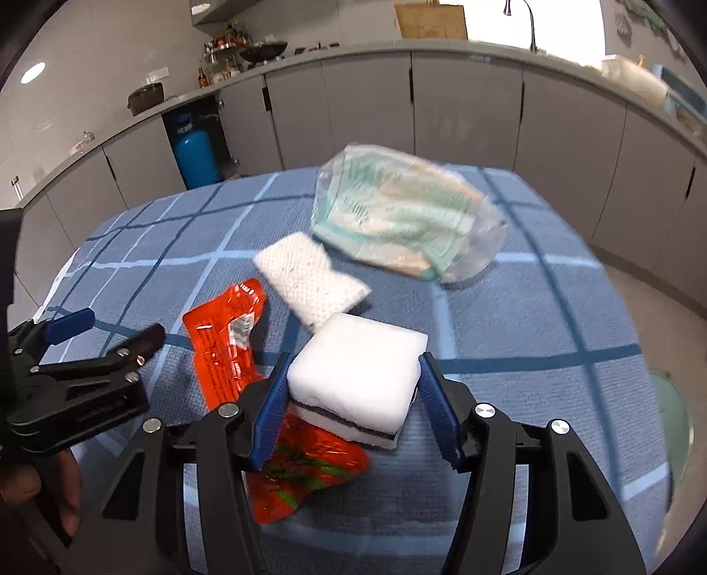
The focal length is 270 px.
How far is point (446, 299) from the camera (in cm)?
19.0
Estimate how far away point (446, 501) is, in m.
0.098
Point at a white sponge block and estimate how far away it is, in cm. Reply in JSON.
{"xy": [358, 376], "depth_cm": 10.4}
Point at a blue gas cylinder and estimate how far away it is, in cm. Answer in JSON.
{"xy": [196, 155], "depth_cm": 140.1}
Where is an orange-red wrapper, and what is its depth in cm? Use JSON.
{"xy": [225, 345], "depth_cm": 15.9}
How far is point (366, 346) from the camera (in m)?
0.120
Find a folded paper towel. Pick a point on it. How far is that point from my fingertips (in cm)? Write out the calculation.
Where the fingertips would meet: pixel (356, 366), depth ≈ 12.9 cm
Folded paper towel: pixel (311, 276), depth ≈ 19.3 cm
Ahead = object depth - fingertip depth = 19.3 - 12.9 = 6.4 cm
Right of the fingertips ≈ -3.1 cm
Down from the fingertips ≈ -4.7 cm
Total distance = √(ahead² + right² + down²) = √(6.4² + (-3.1)² + (-4.7)²) = 8.5 cm
